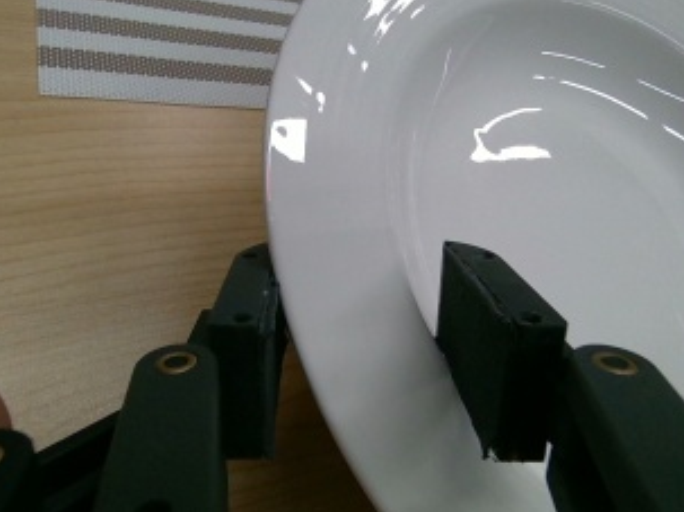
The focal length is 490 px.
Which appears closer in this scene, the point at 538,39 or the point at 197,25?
the point at 538,39

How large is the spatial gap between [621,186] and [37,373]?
19.0 cm

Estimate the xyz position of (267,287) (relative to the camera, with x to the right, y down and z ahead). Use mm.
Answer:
(-13, 5, 84)

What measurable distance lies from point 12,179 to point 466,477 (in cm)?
14.4

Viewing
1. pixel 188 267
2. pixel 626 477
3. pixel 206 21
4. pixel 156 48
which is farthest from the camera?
pixel 206 21

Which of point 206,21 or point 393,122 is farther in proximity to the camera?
point 206,21

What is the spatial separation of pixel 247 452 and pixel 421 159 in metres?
0.09

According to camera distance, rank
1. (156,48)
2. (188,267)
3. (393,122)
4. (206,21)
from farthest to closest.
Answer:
1. (206,21)
2. (156,48)
3. (188,267)
4. (393,122)

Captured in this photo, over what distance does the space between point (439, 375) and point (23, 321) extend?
104 millimetres

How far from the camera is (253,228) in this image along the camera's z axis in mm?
165

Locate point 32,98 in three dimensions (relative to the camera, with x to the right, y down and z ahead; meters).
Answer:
(-0.103, -0.053, 0.157)

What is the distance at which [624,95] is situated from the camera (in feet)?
0.57

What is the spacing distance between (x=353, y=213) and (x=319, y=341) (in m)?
0.03

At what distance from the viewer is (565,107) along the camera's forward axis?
0.17 metres

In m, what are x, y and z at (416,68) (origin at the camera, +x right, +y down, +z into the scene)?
(0.018, -0.045, 0.119)

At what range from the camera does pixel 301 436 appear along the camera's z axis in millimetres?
133

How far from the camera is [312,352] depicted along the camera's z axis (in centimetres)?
8.2

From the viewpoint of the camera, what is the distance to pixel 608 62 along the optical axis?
0.17 metres

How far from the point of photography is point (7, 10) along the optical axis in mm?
173

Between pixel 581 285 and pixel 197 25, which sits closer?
pixel 581 285

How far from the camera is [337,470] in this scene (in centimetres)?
13.2

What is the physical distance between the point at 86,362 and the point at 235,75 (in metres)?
0.13

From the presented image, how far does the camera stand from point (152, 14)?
20.3 centimetres
